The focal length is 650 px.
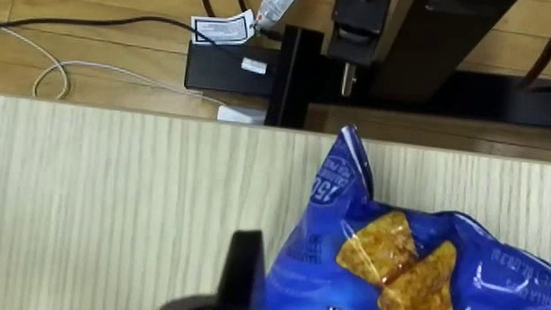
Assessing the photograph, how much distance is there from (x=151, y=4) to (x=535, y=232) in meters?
0.873

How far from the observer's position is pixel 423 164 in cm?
27.9

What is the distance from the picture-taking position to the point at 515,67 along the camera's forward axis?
0.982 m

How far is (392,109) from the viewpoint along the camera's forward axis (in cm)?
95.3

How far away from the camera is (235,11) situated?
3.402 ft

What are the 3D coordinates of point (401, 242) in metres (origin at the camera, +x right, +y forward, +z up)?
(0.045, 0.231, -0.031)

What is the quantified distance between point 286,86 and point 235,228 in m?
0.673

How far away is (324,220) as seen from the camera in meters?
0.240

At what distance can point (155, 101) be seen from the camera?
1.036 meters

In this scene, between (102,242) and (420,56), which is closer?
(102,242)

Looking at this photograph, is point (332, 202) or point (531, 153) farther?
point (531, 153)

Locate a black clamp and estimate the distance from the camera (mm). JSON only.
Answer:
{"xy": [361, 12], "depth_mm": 285}

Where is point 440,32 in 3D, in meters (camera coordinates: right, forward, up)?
(0.152, 0.597, 0.113)

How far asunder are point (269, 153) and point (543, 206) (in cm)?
12.2

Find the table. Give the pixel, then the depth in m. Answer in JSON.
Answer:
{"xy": [98, 168], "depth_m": 0.283}

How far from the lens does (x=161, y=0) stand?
105.0 cm

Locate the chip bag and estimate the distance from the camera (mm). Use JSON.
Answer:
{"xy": [427, 294], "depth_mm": 230}

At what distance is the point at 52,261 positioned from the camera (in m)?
0.278

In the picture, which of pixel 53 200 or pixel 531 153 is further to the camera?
pixel 531 153

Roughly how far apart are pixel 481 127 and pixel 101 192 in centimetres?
80.4
